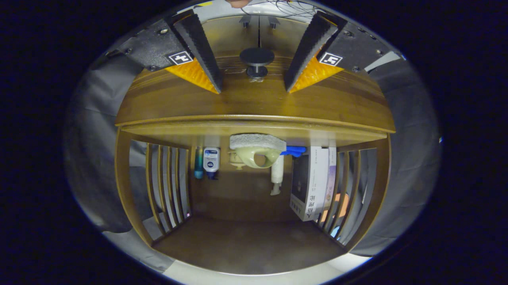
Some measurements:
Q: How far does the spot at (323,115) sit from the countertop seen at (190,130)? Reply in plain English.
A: My estimate is 178 mm.
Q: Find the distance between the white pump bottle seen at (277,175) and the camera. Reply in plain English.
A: 429 mm or so.
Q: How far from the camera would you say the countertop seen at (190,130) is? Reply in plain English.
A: Estimated at 169 mm.
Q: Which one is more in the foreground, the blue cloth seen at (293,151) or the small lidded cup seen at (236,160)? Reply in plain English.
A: It's the blue cloth.
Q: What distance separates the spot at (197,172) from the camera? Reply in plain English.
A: About 451 mm.
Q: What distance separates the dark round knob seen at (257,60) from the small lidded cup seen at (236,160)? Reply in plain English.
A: They're about 357 mm apart.
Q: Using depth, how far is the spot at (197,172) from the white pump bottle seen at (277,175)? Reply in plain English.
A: Roughly 301 mm in a straight line.
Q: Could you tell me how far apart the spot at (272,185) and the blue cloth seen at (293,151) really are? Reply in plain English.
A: approx 216 mm
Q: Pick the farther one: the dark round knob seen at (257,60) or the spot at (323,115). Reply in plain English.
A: The spot at (323,115) is more distant.
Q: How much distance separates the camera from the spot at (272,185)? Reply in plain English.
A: Somewhere near 473 mm.
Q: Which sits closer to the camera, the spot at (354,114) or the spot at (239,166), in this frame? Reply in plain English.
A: That would be the spot at (354,114).
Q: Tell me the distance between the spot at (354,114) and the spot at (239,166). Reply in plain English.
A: I'd say 380 mm.
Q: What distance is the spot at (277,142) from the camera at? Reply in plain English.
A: It's 211 mm away.
